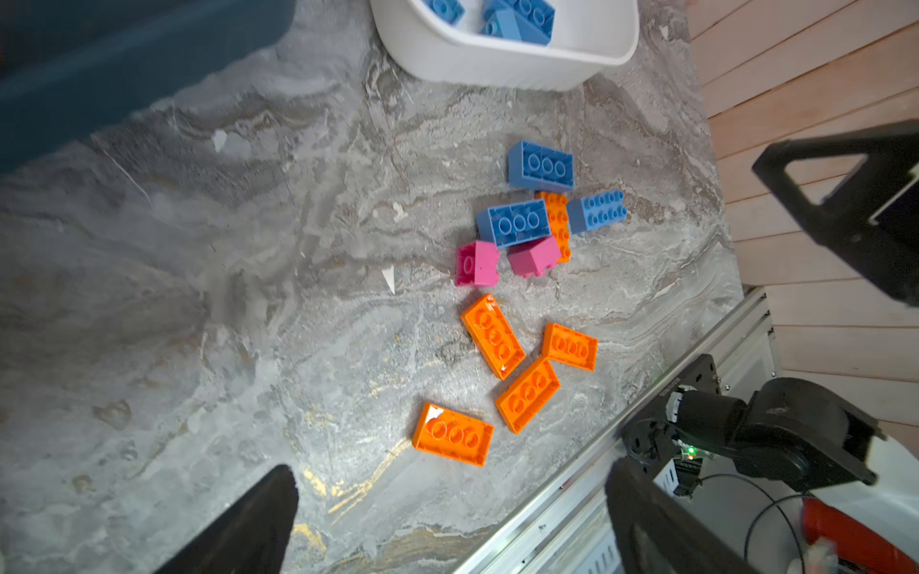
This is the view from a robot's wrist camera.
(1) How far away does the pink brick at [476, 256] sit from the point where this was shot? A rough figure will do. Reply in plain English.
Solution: The pink brick at [476, 256] is at a depth of 10 inches.
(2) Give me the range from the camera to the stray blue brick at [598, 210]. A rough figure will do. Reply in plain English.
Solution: The range from the camera to the stray blue brick at [598, 210] is 13 inches.
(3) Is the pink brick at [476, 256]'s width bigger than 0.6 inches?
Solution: yes
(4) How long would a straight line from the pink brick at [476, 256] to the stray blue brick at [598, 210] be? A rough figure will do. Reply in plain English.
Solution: The estimated distance from the stray blue brick at [598, 210] to the pink brick at [476, 256] is 7 inches.
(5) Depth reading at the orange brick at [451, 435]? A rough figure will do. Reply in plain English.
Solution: From the look of it, the orange brick at [451, 435] is 10 inches from the camera.
